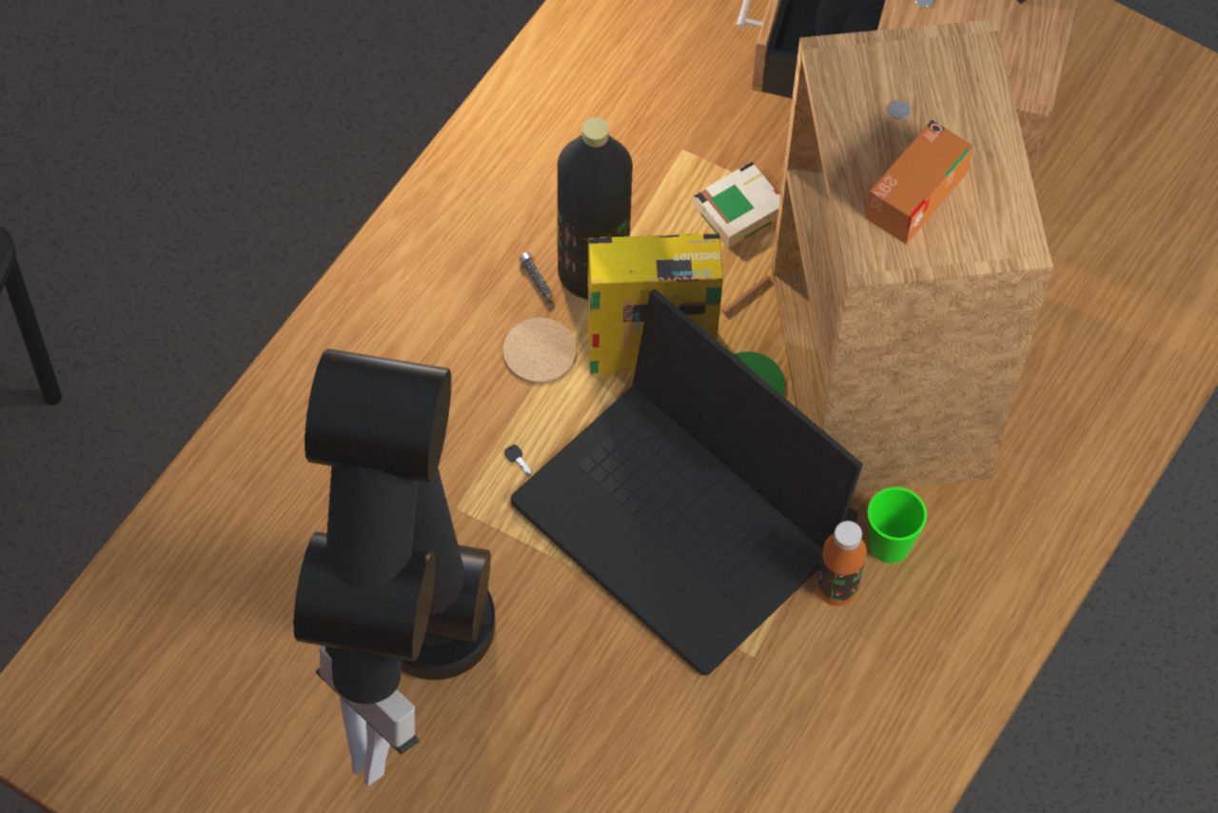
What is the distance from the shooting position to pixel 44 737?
3.197 metres

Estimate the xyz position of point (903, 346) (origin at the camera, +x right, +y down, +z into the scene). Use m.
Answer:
(0.317, -0.065, 3.046)

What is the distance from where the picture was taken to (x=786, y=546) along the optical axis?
3.307 meters

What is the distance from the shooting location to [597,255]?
325.4cm

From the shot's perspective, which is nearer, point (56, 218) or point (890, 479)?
point (890, 479)

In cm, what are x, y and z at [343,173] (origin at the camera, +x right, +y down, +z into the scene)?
(-43.0, -37.8, 460.0)

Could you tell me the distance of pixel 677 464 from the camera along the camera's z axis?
11.007 feet

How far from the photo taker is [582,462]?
11.005 ft

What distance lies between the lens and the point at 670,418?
3385 mm

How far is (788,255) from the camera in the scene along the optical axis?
344.2cm

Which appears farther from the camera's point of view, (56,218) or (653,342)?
(56,218)

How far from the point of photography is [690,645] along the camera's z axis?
10.651 feet

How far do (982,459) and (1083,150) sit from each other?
1.634 feet

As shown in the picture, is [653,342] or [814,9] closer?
[653,342]

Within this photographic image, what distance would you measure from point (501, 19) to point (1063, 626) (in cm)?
186.3

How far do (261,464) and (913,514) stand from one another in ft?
2.530

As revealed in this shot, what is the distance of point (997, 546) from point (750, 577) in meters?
0.296
